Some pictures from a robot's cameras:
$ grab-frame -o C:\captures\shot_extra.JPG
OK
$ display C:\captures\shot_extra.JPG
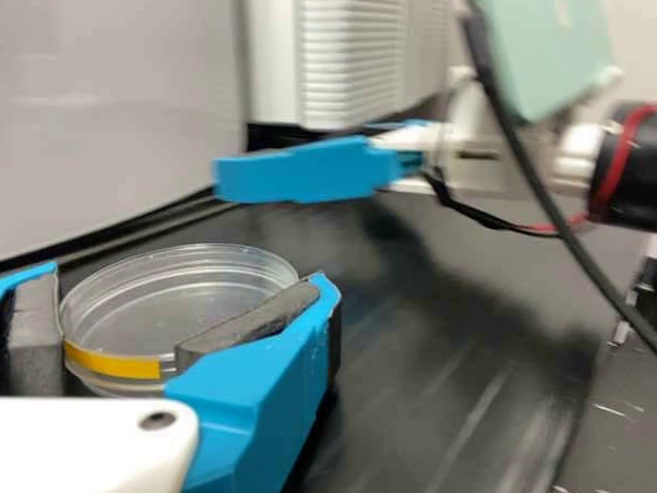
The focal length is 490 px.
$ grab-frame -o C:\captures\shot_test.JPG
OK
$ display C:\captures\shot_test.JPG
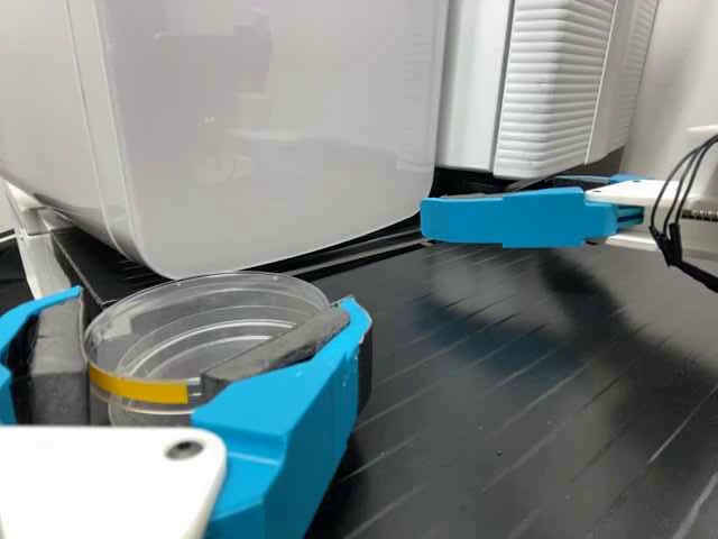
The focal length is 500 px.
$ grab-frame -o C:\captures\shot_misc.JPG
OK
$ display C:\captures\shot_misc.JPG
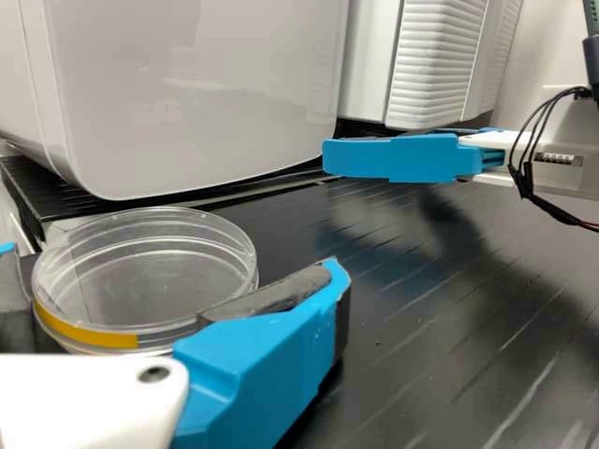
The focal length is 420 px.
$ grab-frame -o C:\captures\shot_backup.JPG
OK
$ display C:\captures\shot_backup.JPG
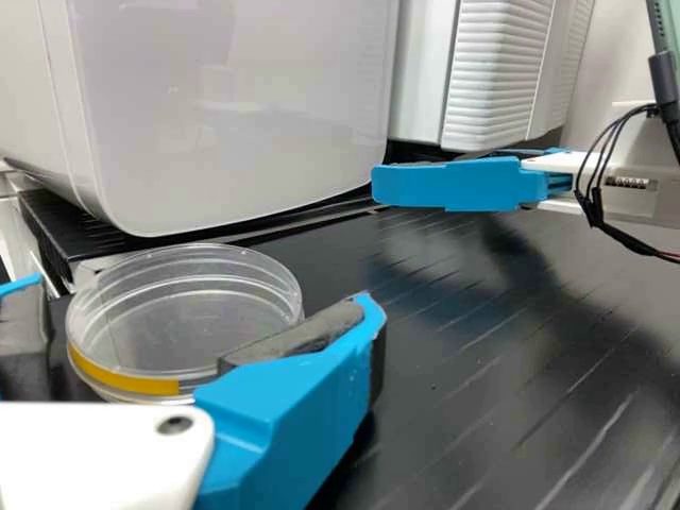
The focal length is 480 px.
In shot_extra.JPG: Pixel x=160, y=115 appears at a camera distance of 335 mm.
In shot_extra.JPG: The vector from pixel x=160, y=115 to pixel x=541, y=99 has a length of 249 mm.
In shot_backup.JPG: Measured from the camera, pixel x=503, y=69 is 427 mm away.
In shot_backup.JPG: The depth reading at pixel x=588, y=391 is 197 mm.
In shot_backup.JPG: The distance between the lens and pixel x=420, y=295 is 268 mm.
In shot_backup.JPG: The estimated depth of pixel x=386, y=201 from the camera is 336 mm.
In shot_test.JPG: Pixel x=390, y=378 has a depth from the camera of 226 mm.
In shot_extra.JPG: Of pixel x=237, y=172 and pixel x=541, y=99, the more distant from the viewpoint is pixel x=237, y=172.
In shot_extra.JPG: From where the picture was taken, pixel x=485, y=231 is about 325 mm away.
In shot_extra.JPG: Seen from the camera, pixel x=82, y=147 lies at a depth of 290 mm.
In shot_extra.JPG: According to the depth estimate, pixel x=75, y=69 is 276 mm from the camera.
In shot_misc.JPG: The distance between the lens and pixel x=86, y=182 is 259 mm.
